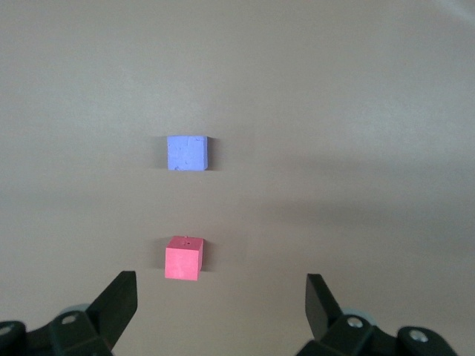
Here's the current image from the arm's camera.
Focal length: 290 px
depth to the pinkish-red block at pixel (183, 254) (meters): 0.518
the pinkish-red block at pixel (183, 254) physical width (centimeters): 6.4
